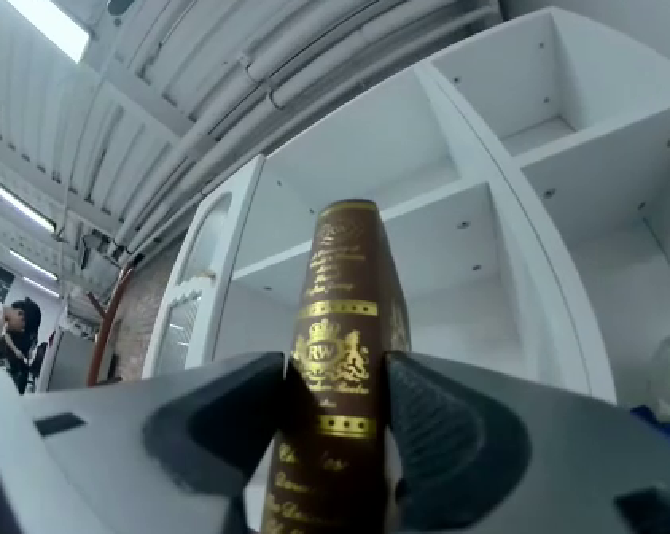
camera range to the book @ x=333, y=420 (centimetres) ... 8.8
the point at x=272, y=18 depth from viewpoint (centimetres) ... 85.0
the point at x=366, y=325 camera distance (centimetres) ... 10.6
